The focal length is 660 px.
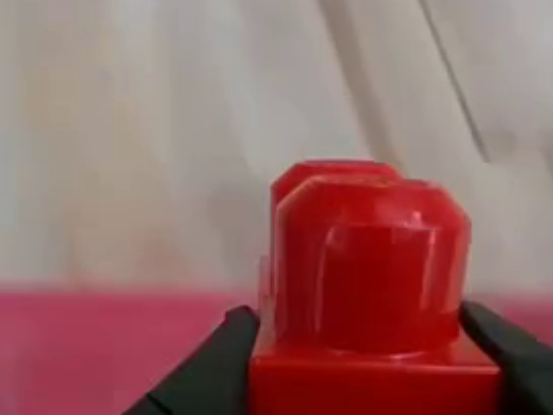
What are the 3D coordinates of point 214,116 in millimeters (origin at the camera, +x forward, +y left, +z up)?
(300, 27, 40)

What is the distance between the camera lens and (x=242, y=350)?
0.286 feet

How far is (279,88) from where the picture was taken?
30.1cm

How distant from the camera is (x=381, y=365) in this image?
8.6 centimetres

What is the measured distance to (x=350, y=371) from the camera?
0.09m

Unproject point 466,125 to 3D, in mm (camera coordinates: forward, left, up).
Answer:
(290, -84, 36)

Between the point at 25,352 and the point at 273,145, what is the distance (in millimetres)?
137

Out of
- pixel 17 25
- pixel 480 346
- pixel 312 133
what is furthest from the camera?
pixel 17 25

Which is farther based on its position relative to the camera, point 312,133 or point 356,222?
point 312,133

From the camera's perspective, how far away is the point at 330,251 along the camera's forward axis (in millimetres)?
90

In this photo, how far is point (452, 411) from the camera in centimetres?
8.4

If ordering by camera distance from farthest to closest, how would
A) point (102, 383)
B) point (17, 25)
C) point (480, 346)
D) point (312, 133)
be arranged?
point (17, 25) > point (312, 133) > point (102, 383) > point (480, 346)

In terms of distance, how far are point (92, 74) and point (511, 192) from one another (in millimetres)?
195

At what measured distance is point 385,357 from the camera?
8.8cm

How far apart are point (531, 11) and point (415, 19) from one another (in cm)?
5.3

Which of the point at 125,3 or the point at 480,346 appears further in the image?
the point at 125,3

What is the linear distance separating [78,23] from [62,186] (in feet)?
0.26

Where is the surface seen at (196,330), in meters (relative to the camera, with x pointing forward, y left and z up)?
(0.276, 0.033, -0.051)

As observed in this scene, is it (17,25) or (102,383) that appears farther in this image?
(17,25)

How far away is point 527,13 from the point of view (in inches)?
11.84

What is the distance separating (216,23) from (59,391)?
17.6cm

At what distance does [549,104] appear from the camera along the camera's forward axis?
0.29m
